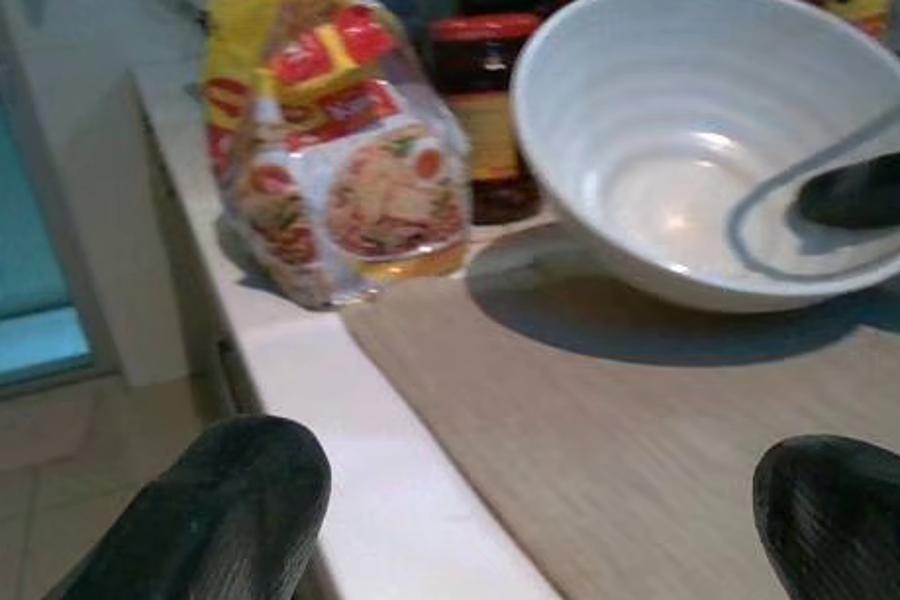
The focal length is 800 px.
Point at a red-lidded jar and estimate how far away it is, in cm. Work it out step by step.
Pixel: (473, 48)
Endpoints: (484, 16), (484, 224)
Apparent span = 224 - 16 = 208 px
True span ≈ 10.7 cm
Distance = focal length · true span / apparent span = 800 · 10.7 / 208 = 41.2 cm
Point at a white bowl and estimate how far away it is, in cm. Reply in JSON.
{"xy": [681, 102], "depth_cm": 34.5}
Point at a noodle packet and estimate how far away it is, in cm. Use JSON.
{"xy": [338, 150], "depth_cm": 34.3}
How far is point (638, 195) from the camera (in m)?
0.34
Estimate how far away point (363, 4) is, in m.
0.34
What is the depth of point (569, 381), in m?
0.28
